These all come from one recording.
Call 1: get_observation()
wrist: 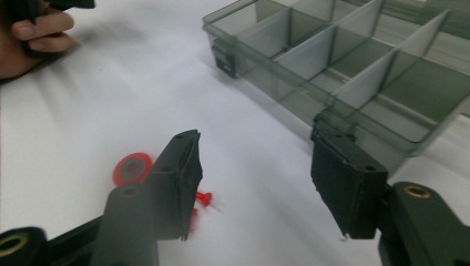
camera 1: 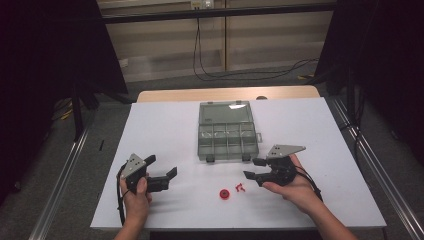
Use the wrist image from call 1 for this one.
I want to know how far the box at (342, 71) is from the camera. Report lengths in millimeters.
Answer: about 206 millimetres
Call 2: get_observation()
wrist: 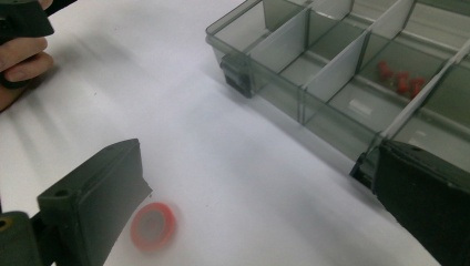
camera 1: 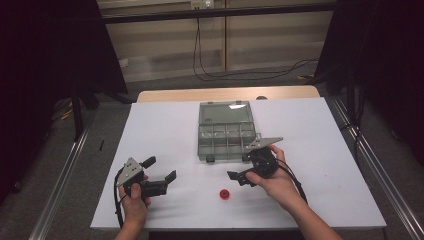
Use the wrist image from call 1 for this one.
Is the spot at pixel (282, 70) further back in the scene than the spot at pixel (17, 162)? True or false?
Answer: false
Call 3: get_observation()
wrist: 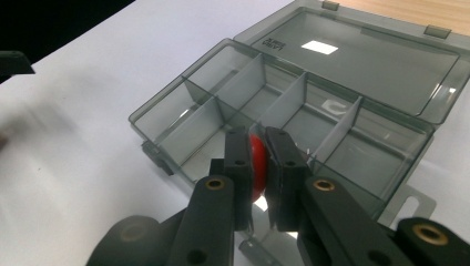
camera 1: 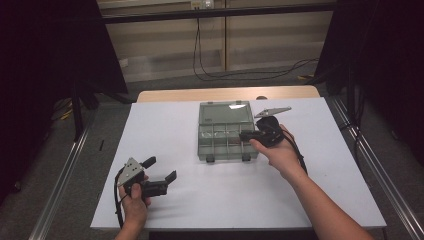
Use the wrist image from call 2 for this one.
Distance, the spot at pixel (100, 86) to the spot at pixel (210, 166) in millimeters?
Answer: about 161 millimetres
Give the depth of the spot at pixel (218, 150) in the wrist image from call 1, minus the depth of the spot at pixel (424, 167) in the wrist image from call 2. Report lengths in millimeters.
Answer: 111 millimetres
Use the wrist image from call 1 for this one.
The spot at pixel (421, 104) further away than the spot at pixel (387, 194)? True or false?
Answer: true
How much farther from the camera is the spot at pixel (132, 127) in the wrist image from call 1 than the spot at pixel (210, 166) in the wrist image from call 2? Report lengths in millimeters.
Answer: 34 millimetres
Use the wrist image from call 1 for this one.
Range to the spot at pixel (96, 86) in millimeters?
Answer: about 253 millimetres
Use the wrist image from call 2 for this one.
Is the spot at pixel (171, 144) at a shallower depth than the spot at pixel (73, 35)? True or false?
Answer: true
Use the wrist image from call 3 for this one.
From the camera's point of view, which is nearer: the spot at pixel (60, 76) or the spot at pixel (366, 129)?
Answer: the spot at pixel (366, 129)
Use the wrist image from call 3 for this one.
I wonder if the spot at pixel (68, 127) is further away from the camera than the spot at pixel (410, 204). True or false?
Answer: true
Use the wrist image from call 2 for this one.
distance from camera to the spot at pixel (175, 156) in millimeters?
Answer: about 184 millimetres
